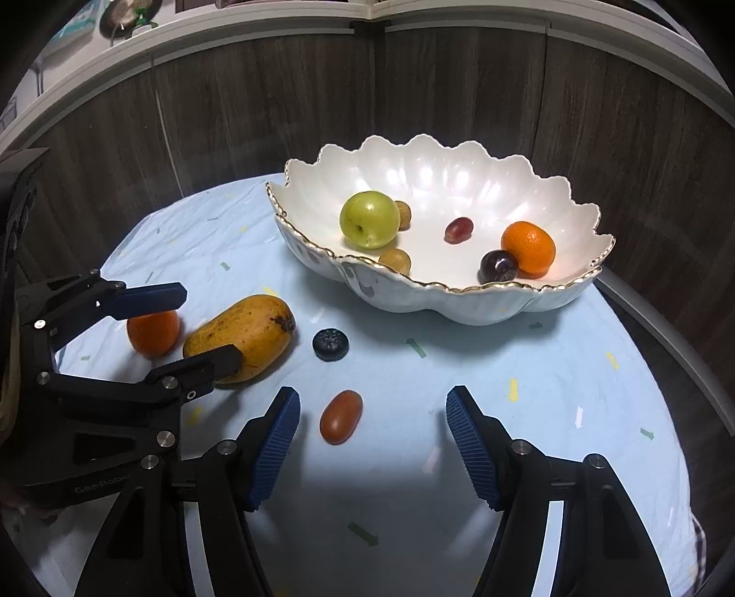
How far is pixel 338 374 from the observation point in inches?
6.39

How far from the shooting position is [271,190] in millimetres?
179

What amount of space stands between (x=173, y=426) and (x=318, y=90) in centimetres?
60.0

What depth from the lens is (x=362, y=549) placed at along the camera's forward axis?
9.5 centimetres

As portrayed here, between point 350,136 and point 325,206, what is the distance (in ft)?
1.351

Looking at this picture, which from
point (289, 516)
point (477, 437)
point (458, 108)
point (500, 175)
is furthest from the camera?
point (458, 108)

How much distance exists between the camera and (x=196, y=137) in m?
0.351

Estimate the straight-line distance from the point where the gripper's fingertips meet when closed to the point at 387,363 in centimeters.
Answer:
3.9

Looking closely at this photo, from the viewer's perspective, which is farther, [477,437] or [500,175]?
[500,175]

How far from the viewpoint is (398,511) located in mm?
108

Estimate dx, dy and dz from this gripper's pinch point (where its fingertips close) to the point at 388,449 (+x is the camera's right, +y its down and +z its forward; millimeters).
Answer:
(8, 31, 1)

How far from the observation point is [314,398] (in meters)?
0.151

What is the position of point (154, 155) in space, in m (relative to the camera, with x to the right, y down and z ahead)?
(-0.372, -0.274, 0.318)

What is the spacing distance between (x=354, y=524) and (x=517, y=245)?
0.206 metres

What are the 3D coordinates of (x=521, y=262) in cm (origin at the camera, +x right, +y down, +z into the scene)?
(11.2, -4.0, 18.9)

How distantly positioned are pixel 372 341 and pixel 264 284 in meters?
0.104

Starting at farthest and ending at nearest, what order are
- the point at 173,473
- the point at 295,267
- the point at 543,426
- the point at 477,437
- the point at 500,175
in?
1. the point at 500,175
2. the point at 295,267
3. the point at 543,426
4. the point at 477,437
5. the point at 173,473

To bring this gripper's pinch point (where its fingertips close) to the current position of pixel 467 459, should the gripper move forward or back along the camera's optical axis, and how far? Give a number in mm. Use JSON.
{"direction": "back", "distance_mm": 39}

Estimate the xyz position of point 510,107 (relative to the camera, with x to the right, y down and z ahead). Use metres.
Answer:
(0.208, -0.311, 0.299)

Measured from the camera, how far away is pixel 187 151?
356 millimetres

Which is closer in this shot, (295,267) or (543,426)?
(543,426)

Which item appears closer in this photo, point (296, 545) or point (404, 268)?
point (296, 545)

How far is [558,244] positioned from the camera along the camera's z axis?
20.6 centimetres

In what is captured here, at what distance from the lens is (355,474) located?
0.122 meters

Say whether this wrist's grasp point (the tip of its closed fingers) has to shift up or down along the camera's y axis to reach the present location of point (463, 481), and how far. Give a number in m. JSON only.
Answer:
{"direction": "down", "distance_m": 0.045}

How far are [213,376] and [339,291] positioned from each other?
115mm

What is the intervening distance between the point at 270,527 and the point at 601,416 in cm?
19.9
